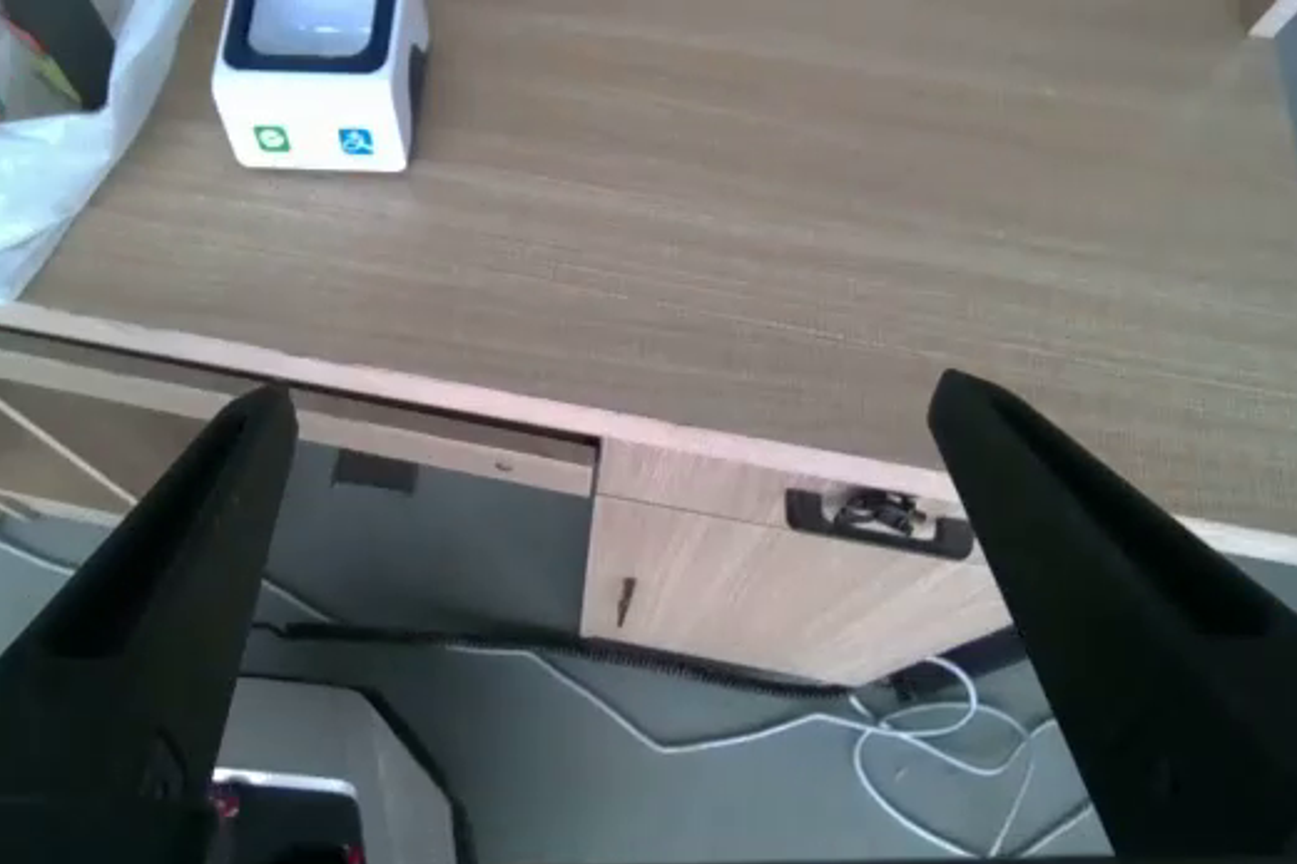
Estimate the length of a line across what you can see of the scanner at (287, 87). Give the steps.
True size ≈ 11.2 cm
Endpoints: (212, 87), (421, 87)
Size in the image = 421 − 212 = 209 px
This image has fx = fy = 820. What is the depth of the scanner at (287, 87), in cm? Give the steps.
Depth = focal length × true size / size in the image = 820 × 11.2 / 209 = 43.9 cm
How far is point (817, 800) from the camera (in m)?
1.023
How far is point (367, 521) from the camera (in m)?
1.150
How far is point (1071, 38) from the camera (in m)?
0.512
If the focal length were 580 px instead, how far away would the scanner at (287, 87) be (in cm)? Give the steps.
Depth = focal length × true size / size in the image = 580 × 11.2 / 209 = 31.1 cm
